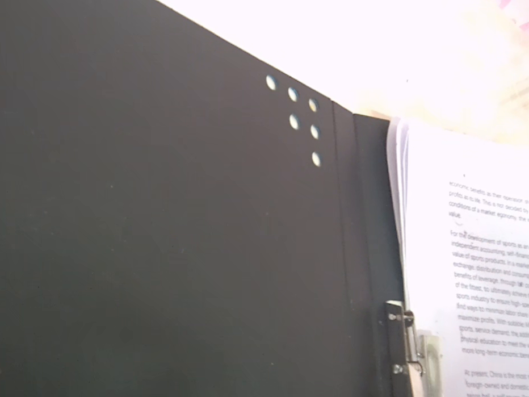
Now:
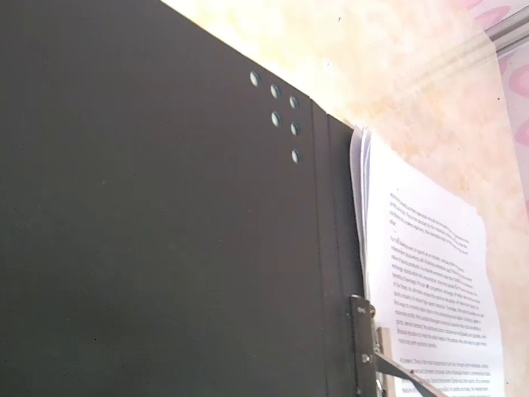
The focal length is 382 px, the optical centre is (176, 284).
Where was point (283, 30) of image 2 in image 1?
[350, 88]
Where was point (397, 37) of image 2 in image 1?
[463, 81]
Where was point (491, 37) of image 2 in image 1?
out of view
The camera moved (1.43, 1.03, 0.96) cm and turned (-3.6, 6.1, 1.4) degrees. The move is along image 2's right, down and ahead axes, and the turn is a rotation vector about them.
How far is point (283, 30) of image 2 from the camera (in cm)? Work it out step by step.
Same point in image 1: (350, 88)
Lens distortion: small, but non-square pixels can throw off triangulation
Estimated depth ≈ 21.4 cm
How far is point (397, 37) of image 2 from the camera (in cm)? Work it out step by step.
Same point in image 1: (463, 81)
Lens distortion: small, but non-square pixels can throw off triangulation
Estimated depth ≈ 31.1 cm
